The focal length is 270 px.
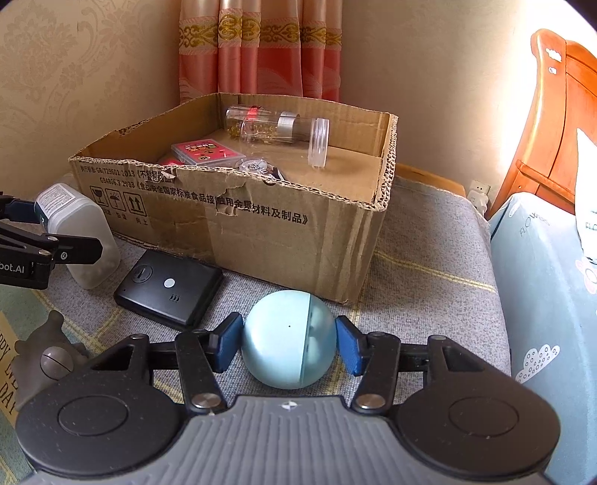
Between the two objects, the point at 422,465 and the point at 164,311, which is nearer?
the point at 422,465

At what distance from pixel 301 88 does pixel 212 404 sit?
674 mm

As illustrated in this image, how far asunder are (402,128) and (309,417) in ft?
3.38

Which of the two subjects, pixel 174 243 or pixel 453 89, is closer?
pixel 174 243

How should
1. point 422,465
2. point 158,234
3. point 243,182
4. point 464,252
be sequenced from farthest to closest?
point 464,252 > point 158,234 > point 243,182 > point 422,465

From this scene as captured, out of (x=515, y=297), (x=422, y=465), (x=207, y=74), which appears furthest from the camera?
(x=515, y=297)

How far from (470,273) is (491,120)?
0.89 m

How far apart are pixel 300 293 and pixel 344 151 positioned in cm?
24.5

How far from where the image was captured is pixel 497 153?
0.76 m

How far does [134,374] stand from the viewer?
0.07 meters

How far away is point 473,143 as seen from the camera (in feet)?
2.57

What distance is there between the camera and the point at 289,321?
136 mm

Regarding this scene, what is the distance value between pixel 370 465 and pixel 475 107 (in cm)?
106.8

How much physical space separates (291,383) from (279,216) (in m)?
0.08

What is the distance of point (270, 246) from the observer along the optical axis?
0.16 meters

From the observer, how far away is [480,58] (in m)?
0.57

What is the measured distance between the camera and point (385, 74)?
755 mm

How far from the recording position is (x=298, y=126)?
0.31 meters

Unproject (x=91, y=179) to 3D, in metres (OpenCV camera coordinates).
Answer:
(-0.156, -0.061, 0.174)

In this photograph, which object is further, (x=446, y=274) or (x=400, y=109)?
(x=400, y=109)

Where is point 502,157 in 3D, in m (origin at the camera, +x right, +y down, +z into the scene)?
(0.794, -0.366, 0.759)

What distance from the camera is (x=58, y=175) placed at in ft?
1.00

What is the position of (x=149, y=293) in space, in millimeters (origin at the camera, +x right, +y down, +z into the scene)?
(-91, 25, 165)
